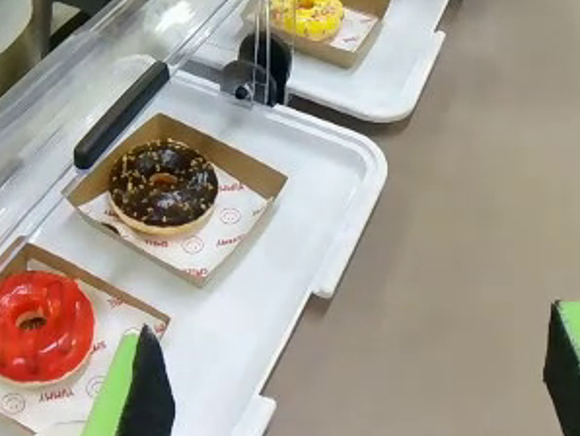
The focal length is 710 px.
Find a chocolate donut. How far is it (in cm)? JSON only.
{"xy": [164, 187], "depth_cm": 57.9}
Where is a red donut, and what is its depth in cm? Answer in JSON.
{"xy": [34, 320], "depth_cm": 47.3}
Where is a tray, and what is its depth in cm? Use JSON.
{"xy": [228, 329], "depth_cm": 51.8}
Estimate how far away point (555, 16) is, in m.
0.901
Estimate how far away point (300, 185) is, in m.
0.628
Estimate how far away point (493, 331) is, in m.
0.550
